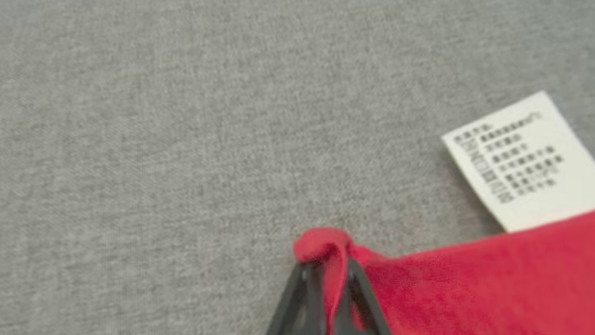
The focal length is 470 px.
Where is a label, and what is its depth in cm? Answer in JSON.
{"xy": [533, 159], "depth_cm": 10.6}
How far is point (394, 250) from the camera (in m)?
0.10
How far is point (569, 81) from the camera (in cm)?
12.4
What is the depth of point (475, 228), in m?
0.10
